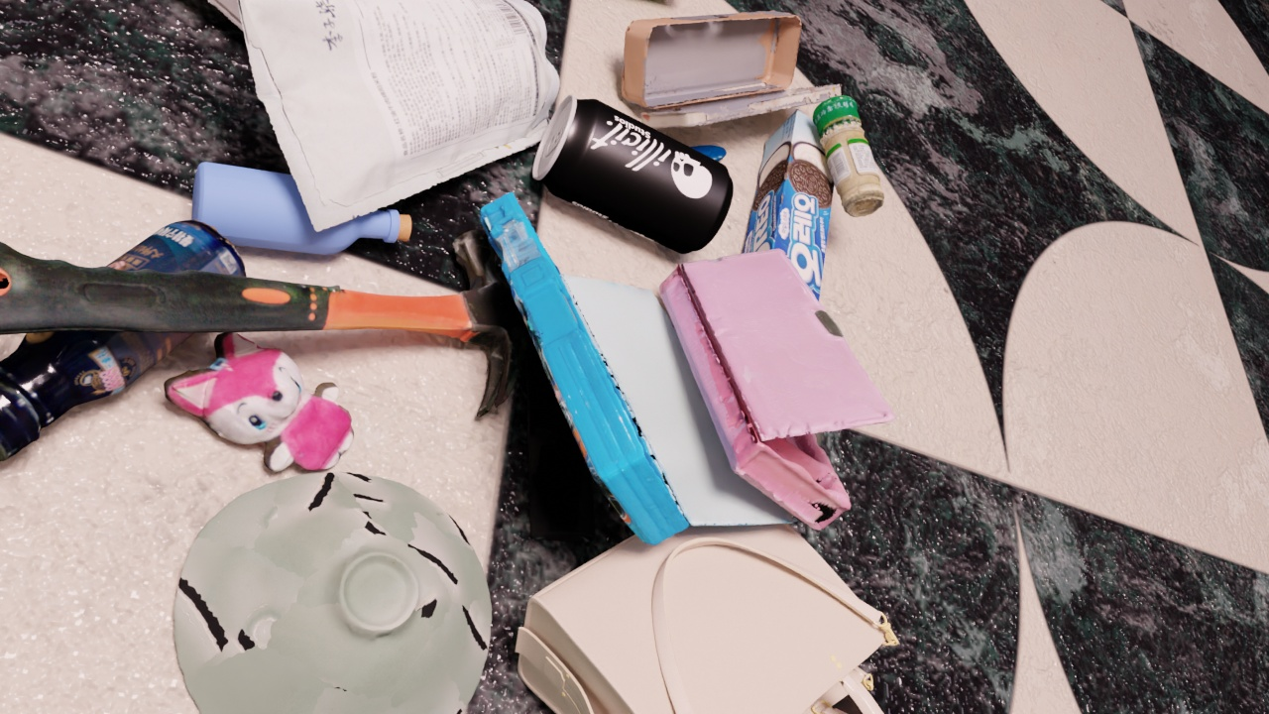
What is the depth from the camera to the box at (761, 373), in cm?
62.2
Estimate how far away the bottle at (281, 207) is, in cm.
58.1
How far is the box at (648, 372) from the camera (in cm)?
59.3
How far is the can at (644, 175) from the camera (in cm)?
72.2
